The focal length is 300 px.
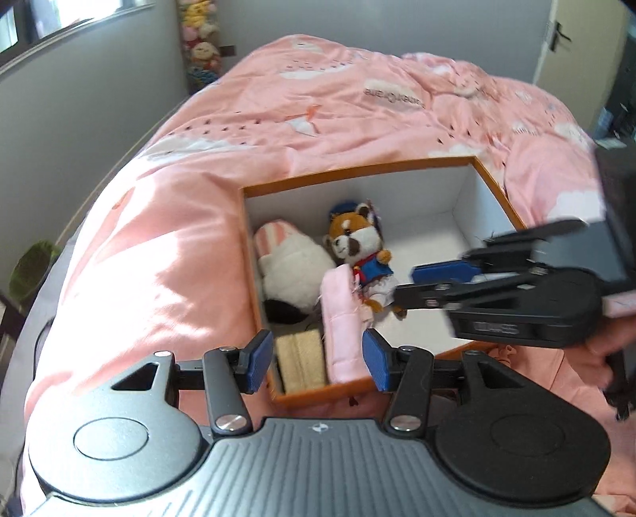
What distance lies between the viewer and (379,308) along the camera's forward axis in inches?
12.37

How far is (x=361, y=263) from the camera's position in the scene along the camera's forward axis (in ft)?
1.084

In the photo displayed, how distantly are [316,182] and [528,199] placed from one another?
0.411m

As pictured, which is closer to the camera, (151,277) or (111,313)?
(111,313)

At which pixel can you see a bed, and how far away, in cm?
(119, 278), 21.9 cm

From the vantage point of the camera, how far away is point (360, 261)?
1.085ft

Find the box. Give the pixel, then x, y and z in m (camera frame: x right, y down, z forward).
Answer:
(358, 171), at (0.044, -0.106, 0.321)

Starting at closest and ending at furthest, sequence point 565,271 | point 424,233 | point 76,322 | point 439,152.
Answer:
1. point 565,271
2. point 76,322
3. point 424,233
4. point 439,152

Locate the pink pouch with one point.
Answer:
(345, 318)

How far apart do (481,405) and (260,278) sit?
10.58 inches

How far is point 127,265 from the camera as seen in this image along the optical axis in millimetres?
232

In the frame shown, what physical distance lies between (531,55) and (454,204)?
2.131 meters

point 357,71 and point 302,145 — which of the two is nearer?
point 302,145

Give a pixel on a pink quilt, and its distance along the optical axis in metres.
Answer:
[338, 111], 0.607 metres

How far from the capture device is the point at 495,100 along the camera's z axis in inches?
32.55

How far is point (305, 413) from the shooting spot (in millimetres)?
286

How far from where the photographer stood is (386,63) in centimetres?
77.7

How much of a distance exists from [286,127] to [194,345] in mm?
488

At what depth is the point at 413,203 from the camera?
1.277ft

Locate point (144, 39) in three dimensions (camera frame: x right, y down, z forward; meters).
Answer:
(-1.038, -1.350, 1.141)

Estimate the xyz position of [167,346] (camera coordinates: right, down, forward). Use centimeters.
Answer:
(-11.3, 6.1, 19.6)
